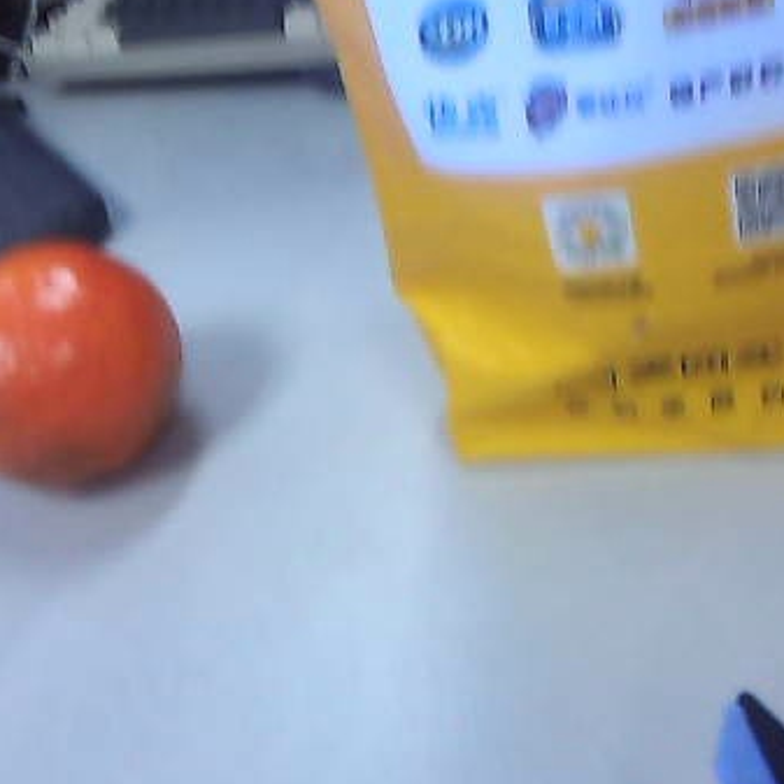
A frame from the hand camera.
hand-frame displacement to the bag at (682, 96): right: 6.0 centimeters, up: 0.4 centimeters and forward: 14.5 centimeters
